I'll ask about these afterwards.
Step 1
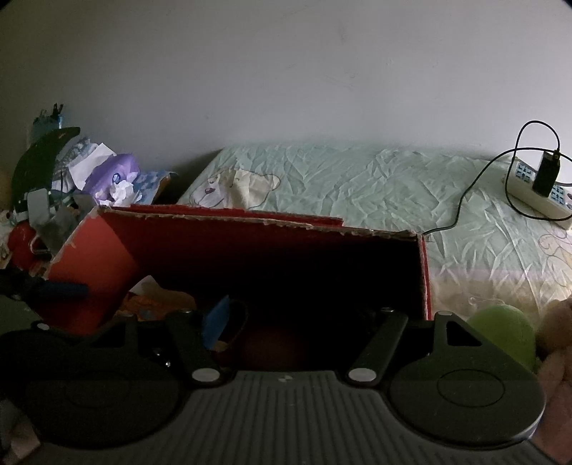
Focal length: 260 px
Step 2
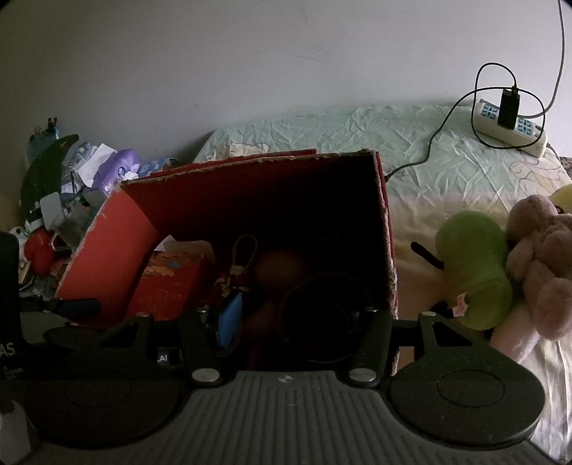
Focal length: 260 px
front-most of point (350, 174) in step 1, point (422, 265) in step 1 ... point (422, 265) in step 1
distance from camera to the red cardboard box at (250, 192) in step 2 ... 25.8 centimetres
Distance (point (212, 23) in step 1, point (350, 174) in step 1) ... 39.2 centimetres
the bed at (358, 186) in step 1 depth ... 40.2 centimetres
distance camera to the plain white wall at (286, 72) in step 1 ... 42.3 centimetres
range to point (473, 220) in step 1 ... 31.3 centimetres
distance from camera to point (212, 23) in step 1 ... 36.9 centimetres
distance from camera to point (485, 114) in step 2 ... 36.2 centimetres
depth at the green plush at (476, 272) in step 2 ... 16.7 centimetres
